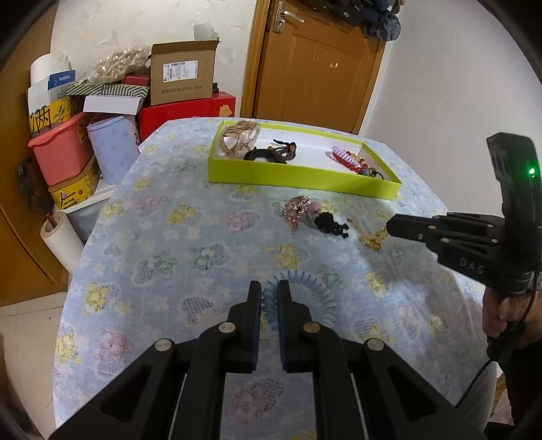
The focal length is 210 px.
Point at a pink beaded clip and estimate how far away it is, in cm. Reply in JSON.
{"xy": [296, 208], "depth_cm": 22.1}
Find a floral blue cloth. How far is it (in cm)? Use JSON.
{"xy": [169, 237], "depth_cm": 17.6}
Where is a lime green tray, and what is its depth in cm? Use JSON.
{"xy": [305, 174], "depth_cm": 24.3}
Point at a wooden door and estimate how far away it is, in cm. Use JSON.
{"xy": [315, 61], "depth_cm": 79.6}
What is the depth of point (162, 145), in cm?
30.3
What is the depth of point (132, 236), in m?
0.169
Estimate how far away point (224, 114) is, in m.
0.748
